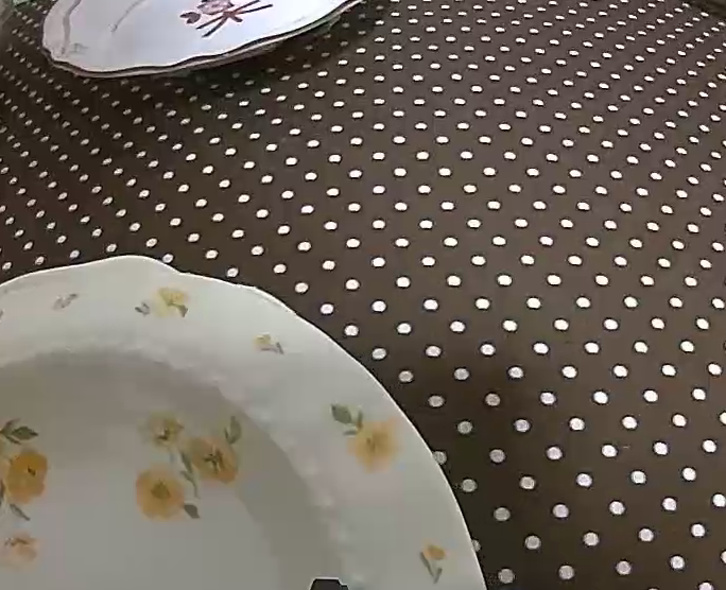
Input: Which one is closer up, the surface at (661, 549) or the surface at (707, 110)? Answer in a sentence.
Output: Weighing the surface at (661, 549) against the surface at (707, 110) for camera distance, the nearer is the surface at (661, 549).
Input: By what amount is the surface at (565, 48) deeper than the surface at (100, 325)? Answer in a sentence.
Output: Relative to the surface at (100, 325), the surface at (565, 48) is further back by 13.4 centimetres.
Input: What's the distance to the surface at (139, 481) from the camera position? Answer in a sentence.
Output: Along the camera's viewing axis, the surface at (139, 481) is 15.3 centimetres out.
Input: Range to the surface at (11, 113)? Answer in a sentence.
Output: Along the camera's viewing axis, the surface at (11, 113) is 29.7 centimetres out.
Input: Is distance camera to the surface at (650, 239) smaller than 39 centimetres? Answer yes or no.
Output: Yes
